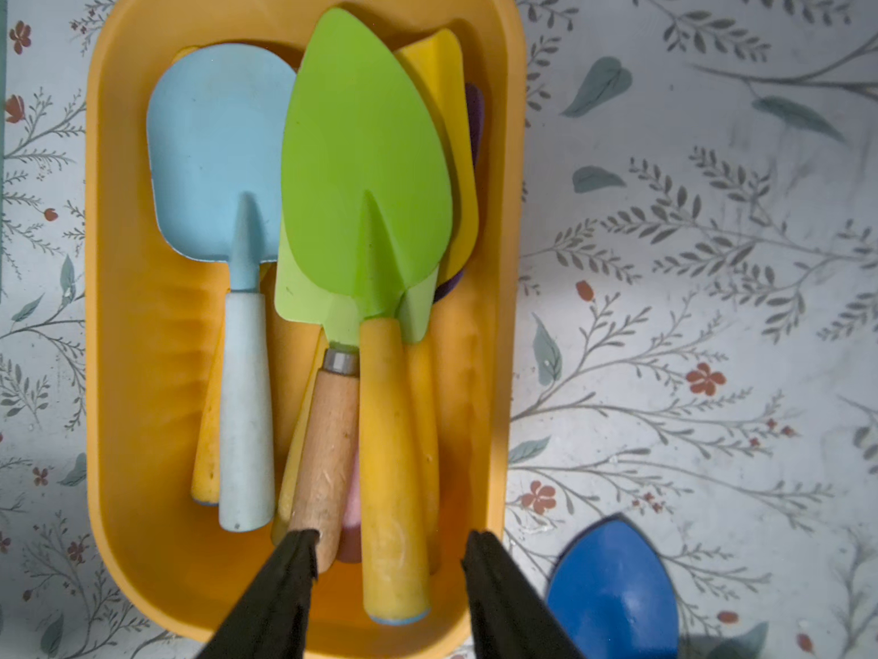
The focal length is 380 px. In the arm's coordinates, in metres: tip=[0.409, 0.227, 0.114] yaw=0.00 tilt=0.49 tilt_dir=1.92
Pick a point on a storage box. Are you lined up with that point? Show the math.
Storage box: at (126, 295)
Where the gripper would land: (417, 479)
Gap right in the picture ≈ -0.131 m
Gap up in the picture ≈ 0.066 m
Picture right, in the arm's axes = (cos(yaw), sin(yaw)) = (cos(0.00), sin(0.00)) = (1.000, 0.000)
Picture up, in the arm's axes = (-sin(yaw), cos(yaw)) = (0.000, 1.000)
Move = gap right * picture right + gap up * picture up = -0.131 * (1.000, 0.000) + 0.066 * (0.000, 1.000) = (-0.131, 0.066) m
New position = tip + move = (0.409, 0.227) + (-0.131, 0.066) = (0.278, 0.293) m
Length of the move = sqrt((-0.131)^2 + 0.066^2) = 0.147 m
Lined up (within 0.02 m)? 0.147 >= 0.02, so no
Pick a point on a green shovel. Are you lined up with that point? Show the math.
Green shovel: at (365, 176)
Where the gripper would land: (417, 479)
Gap right in the picture ≈ -0.024 m
Gap up in the picture ≈ 0.112 m
Picture right, in the arm's axes = (cos(yaw), sin(yaw)) = (cos(0.00), sin(0.00)) = (1.000, 0.000)
Picture up, in the arm's axes = (-sin(yaw), cos(yaw)) = (0.000, 1.000)
Move = gap right * picture right + gap up * picture up = -0.024 * (1.000, 0.000) + 0.112 * (0.000, 1.000) = (-0.024, 0.112) m
New position = tip + move = (0.409, 0.227) + (-0.024, 0.112) = (0.385, 0.339) m
Length of the move = sqrt((-0.024)^2 + 0.112^2) = 0.115 m
Lined up (within 0.02 m)? 0.115 >= 0.02, so no
